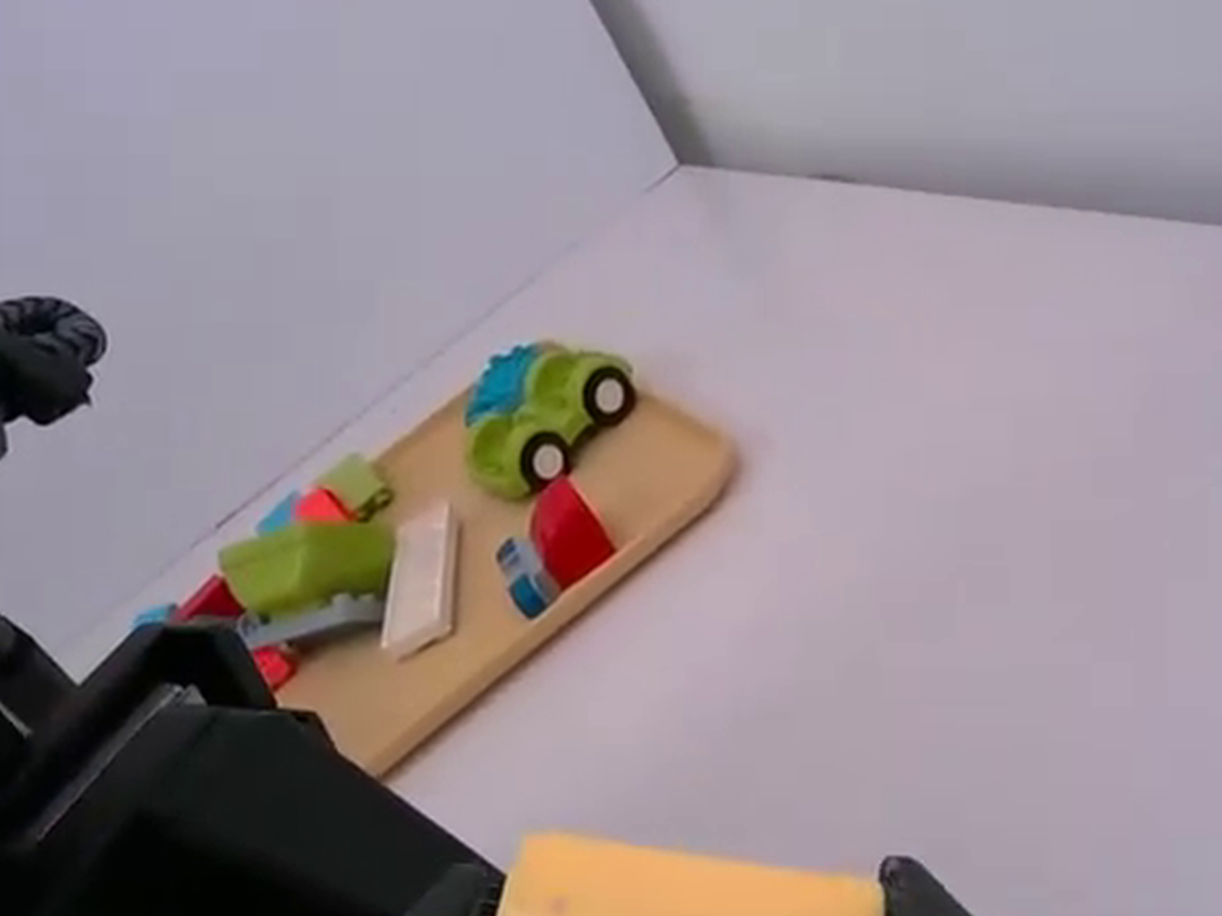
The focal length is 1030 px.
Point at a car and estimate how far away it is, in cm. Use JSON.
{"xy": [542, 399], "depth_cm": 54.1}
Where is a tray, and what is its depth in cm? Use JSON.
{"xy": [652, 472], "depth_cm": 48.2}
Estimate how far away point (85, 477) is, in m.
0.68
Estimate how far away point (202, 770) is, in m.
0.12
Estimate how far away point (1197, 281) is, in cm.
39.5
